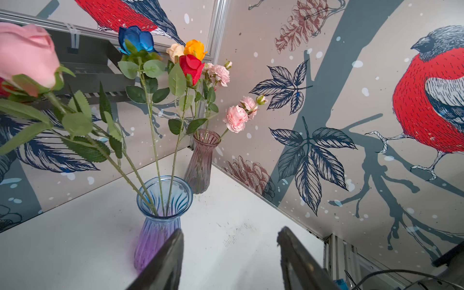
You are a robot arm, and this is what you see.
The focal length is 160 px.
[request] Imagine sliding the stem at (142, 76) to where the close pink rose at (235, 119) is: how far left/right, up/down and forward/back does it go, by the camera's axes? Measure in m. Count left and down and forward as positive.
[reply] (-0.183, 0.056, 0.156)
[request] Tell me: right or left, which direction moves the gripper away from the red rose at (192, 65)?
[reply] right
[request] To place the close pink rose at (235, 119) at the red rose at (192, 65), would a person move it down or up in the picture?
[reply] up
